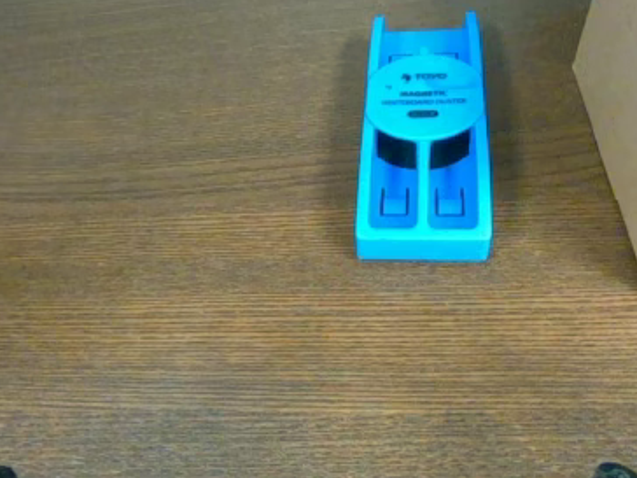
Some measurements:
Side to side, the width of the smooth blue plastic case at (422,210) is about 5.2 centimetres.
